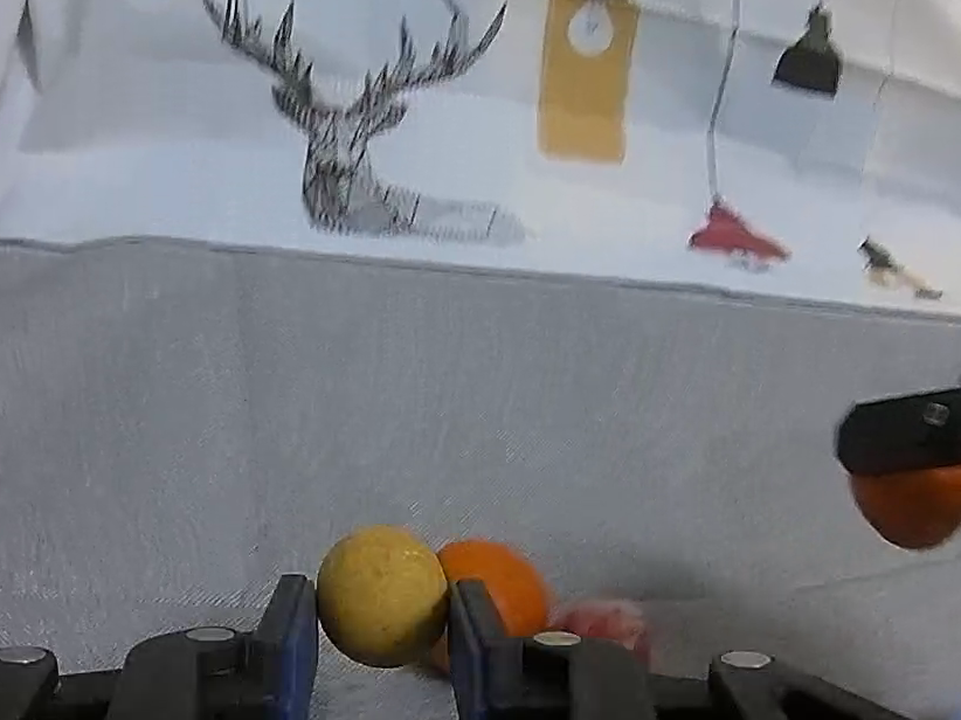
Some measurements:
Keeping the small yellow fruit at (384, 580) visible while masking the small orange at (923, 506), from which side of the image should a card slide in: right or left?
right
To decrease the gap between the small orange at (923, 506) and the small yellow fruit at (384, 580) by moving only the small orange at (923, 506), do I sweep it right or left in the image?
left
